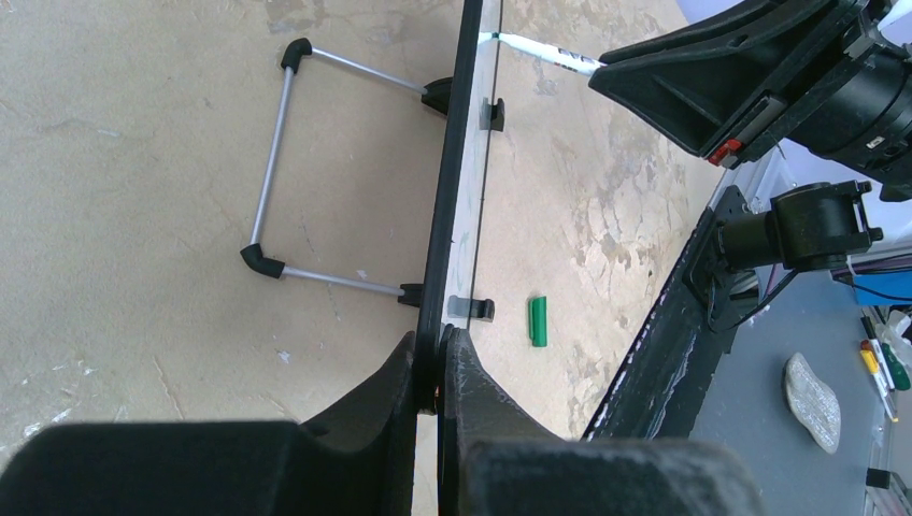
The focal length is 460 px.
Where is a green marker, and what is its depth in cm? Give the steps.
Pixel: (540, 303)
Endpoints: (536, 298), (538, 347)
Size in pixels = √((538 - 536)² + (347 - 298)²) = 49 px
Real size ≈ 4.0 cm
Distance from the camera = focal length × real size / size in pixels = 460 × 4.0 / 49 = 37.6 cm
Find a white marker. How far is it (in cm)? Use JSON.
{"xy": [568, 59], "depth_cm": 28.3}
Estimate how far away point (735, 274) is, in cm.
56.6
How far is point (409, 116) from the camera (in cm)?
35.1
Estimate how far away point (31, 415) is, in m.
0.205
